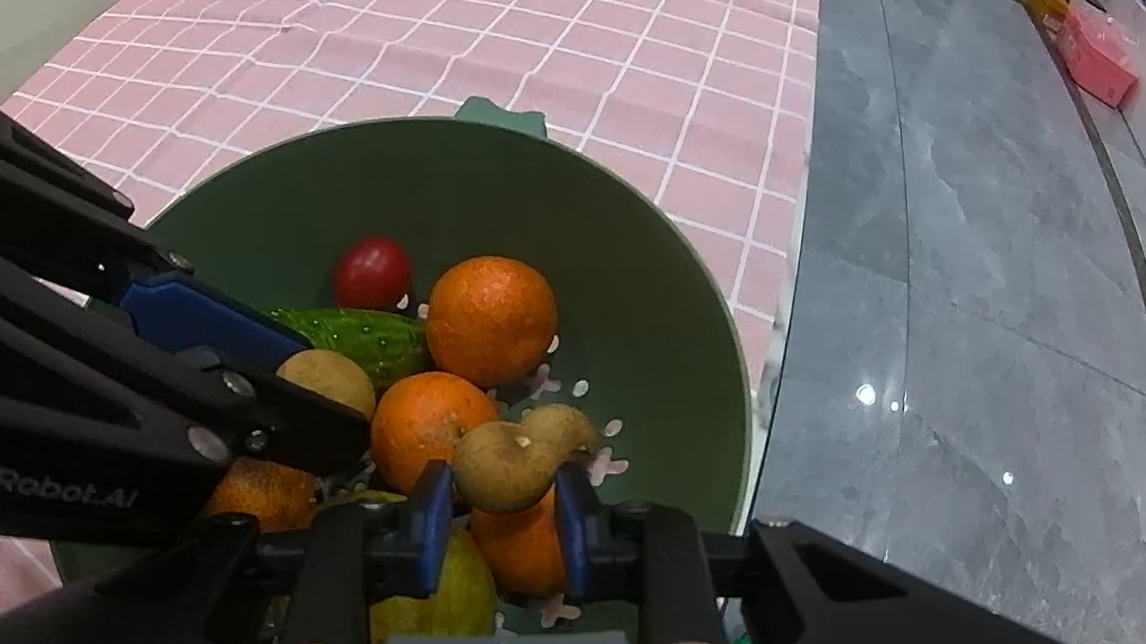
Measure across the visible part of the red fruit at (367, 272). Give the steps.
Actual span ~ 2.9 cm
Edge pixels: (334, 270), (411, 275)
Span in the image = sqrt((411 - 334)**2 + (275 - 270)**2) = 77 px
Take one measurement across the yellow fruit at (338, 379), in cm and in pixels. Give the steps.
Actual span ~ 2.4 cm
Edge pixels: (291, 356), (374, 396)
Span in the image = sqrt((374 - 291)**2 + (396 - 356)**2) = 92 px
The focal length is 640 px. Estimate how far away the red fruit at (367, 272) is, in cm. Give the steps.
Depth = focal length * actual span / span in the image = 640 * 2.9 / 77 = 24.1 cm
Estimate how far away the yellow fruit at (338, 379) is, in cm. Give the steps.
Depth = focal length * actual span / span in the image = 640 * 2.4 / 92 = 16.7 cm
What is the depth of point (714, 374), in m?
0.168
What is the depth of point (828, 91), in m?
1.029
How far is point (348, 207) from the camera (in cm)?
22.6
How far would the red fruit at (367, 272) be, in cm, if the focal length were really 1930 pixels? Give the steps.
Depth = focal length * actual span / span in the image = 1930 * 2.9 / 77 = 72.7 cm
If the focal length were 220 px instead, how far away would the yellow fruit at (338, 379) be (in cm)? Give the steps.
Depth = focal length * actual span / span in the image = 220 * 2.4 / 92 = 5.7 cm
